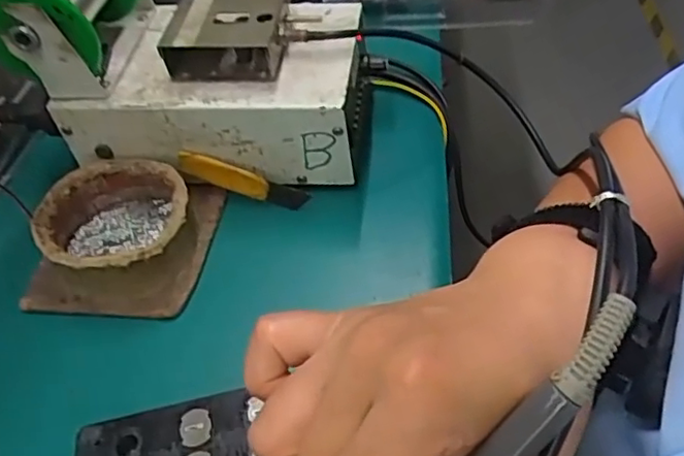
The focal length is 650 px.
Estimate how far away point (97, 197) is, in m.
0.360
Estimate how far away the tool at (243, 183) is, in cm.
40.6
